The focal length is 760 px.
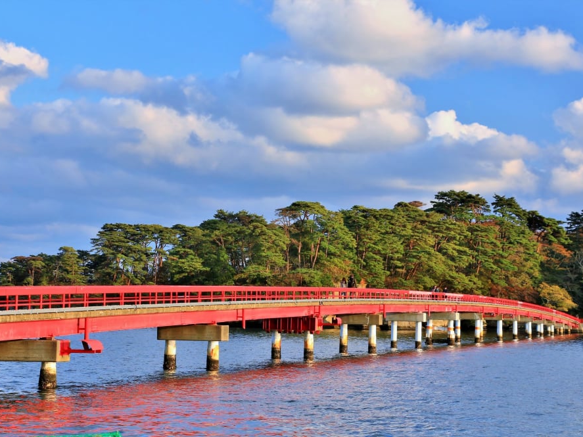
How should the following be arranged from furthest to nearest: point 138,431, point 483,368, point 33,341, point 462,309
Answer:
point 462,309, point 483,368, point 33,341, point 138,431

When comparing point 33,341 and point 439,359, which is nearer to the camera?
point 33,341

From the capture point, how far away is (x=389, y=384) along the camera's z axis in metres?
41.2

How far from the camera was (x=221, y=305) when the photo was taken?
43.5m

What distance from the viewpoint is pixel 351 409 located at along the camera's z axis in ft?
109

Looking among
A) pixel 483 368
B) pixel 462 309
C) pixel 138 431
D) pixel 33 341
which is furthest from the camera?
pixel 462 309

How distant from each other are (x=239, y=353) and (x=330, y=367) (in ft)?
36.2

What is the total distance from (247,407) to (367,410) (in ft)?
17.3

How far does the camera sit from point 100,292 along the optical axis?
108 ft

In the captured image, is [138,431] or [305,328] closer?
[138,431]

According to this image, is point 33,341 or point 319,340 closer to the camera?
point 33,341

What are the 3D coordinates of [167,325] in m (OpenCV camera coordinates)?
(-6.35, 5.52, 39.07)

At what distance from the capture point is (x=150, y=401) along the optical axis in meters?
33.0

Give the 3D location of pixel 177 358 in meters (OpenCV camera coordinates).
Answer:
(-7.90, 9.74, 52.76)

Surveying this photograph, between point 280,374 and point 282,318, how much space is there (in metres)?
7.87

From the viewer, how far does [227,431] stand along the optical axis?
2751 centimetres

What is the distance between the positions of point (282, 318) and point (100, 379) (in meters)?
14.8

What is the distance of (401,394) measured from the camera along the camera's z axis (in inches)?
1494

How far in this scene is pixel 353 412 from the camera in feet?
106

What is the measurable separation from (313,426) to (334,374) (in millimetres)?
16130

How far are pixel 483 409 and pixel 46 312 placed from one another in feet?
65.2

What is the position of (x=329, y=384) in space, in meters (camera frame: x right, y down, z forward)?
(2.05, 8.88, 40.53)

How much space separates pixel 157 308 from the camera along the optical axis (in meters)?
37.9
